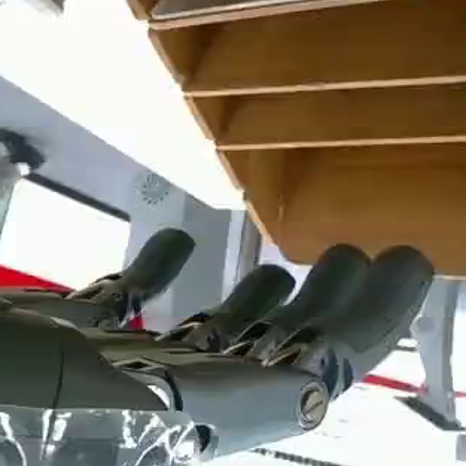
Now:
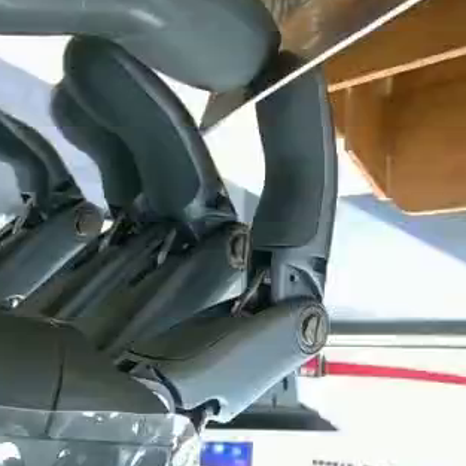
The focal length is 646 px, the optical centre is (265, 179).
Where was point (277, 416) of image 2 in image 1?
hidden
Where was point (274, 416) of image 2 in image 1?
hidden
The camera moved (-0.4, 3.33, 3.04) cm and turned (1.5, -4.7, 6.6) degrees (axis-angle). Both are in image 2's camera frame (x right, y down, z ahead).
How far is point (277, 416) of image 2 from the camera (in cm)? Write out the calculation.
Match in image 1: hidden, so can't triangulate
Depth by eye ≈ 142.0 cm
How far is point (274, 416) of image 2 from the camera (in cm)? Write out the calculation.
Match in image 1: hidden, so can't triangulate
Depth by eye ≈ 140.8 cm
